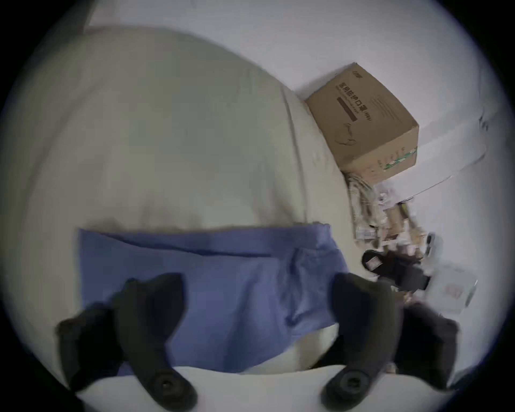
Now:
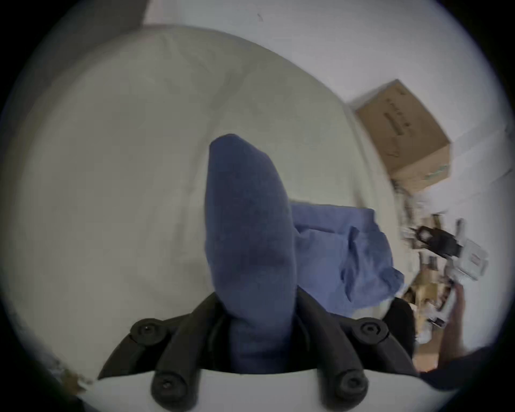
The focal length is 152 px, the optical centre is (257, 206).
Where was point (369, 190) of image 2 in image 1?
[292, 189]
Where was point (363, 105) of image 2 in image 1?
[313, 92]
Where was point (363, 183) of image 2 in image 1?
[277, 180]
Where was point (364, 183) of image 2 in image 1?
[281, 179]
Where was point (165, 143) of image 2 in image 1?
out of view
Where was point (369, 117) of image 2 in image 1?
[319, 105]
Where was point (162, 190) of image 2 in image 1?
out of view
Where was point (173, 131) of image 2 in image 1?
out of view
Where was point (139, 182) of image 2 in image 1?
out of view
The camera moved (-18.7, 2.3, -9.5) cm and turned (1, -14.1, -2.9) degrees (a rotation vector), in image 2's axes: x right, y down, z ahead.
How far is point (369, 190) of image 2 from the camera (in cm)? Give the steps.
Match in image 1: (292, 189)
Lens distortion: too large to triangulate
Estimated depth ~ 37.1 cm
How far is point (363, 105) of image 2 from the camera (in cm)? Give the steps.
Match in image 1: (313, 92)
Lens distortion: too large to triangulate
Estimated depth ~ 80.8 cm
